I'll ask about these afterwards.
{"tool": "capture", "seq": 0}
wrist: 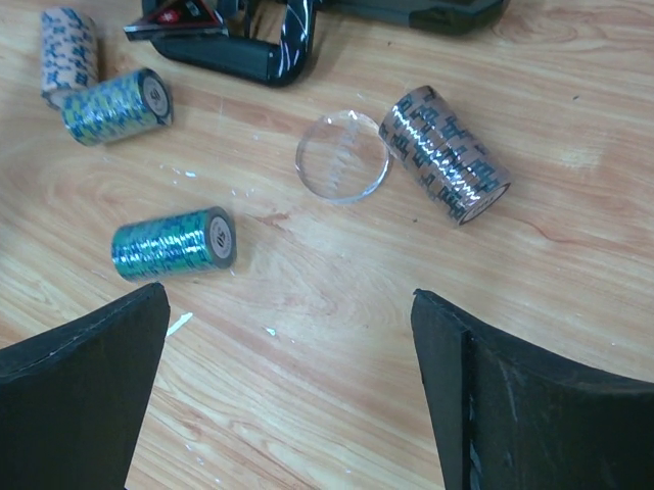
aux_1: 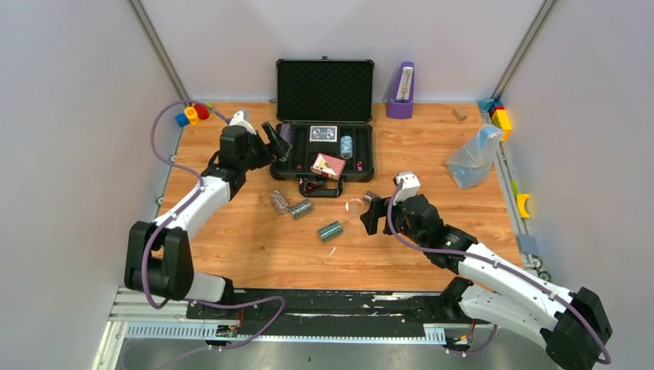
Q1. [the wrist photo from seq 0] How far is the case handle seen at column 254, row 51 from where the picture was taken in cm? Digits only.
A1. 27.7

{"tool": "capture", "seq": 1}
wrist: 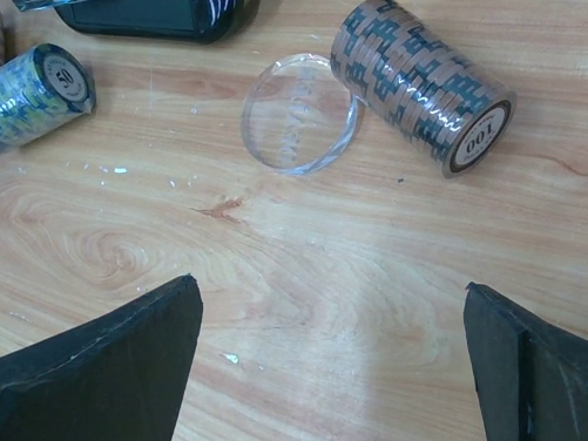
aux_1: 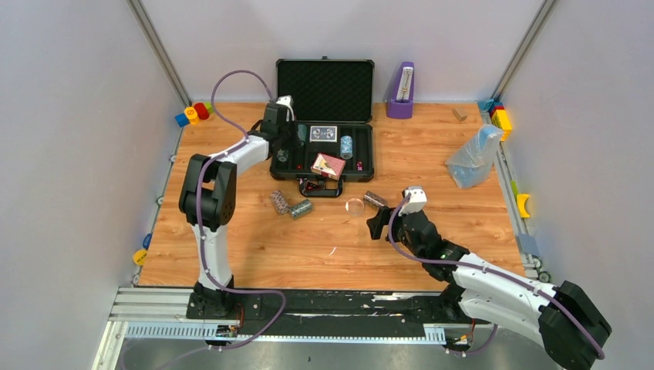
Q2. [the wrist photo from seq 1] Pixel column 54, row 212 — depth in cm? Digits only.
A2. 30.5

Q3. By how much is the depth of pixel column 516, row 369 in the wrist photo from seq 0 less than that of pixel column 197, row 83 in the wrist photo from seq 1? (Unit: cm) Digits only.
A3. 19.7

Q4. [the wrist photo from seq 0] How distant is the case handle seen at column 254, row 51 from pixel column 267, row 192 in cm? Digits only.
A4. 9.0

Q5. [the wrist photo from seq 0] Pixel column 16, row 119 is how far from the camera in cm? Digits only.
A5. 36.6

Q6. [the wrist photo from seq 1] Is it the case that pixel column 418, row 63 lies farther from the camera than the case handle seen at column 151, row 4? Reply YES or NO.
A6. NO.

